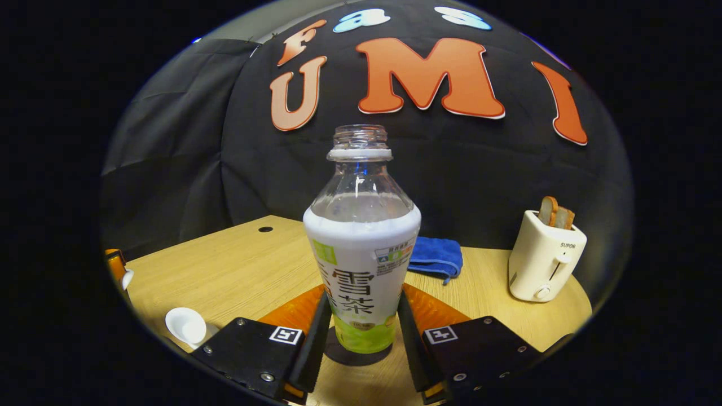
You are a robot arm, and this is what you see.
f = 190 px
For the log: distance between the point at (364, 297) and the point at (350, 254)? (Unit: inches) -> My estimate is 1.3 in.
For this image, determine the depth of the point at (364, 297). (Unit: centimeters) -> Looks like 8.0 cm.
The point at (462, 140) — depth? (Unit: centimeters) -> Approximately 33.8 cm.
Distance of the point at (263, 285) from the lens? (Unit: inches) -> Roughly 11.7 in from the viewpoint.
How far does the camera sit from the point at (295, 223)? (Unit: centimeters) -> The depth is 65.5 cm.
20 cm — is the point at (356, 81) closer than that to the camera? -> no
